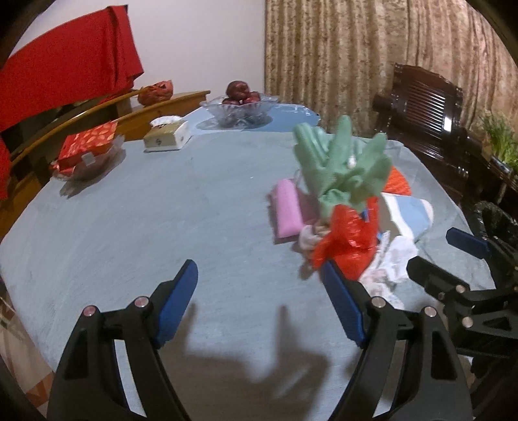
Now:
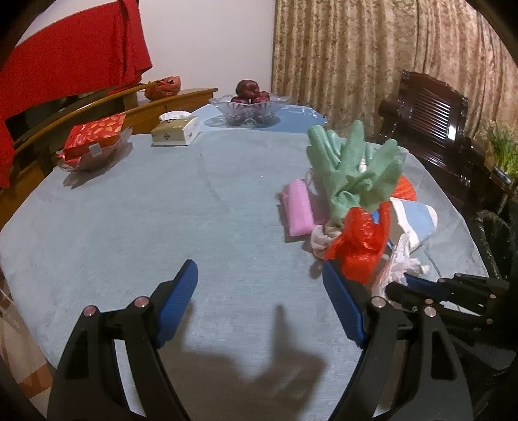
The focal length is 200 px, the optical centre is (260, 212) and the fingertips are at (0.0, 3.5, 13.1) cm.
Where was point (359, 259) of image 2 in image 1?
[348, 258]
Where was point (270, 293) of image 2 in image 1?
[261, 296]
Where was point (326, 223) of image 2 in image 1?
[315, 222]
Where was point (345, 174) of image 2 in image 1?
[332, 171]
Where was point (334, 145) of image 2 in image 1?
[321, 142]
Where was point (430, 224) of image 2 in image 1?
[425, 219]
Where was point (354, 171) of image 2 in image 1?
[342, 167]
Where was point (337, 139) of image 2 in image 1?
[324, 136]
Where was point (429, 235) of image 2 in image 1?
[425, 230]
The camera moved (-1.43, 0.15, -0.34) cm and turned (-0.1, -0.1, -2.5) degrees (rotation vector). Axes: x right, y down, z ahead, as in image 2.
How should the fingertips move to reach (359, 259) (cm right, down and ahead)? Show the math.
Match in image 1: (348, 258)
Lens distortion: too large to triangulate
Depth by eye ≈ 15.7 cm
Right of the camera ≈ 8.7 cm
Down from the camera ≈ 4.1 cm
Offset = (right, down, depth) - fingertips = (8.7, 4.1, 15.7) - (0.0, 3.5, 13.1) = (8.7, 0.6, 2.6) cm
Between the fingers? no
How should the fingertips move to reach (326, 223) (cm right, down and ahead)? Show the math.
Match in image 1: (315, 222)
Lens distortion: too large to triangulate
Depth by eye ≈ 21.8 cm
Right of the camera ≈ 7.4 cm
Down from the camera ≈ 1.2 cm
Offset = (right, down, depth) - fingertips = (7.4, 1.2, 21.8) - (0.0, 3.5, 13.1) = (7.4, -2.3, 8.7) cm
Between the fingers? no
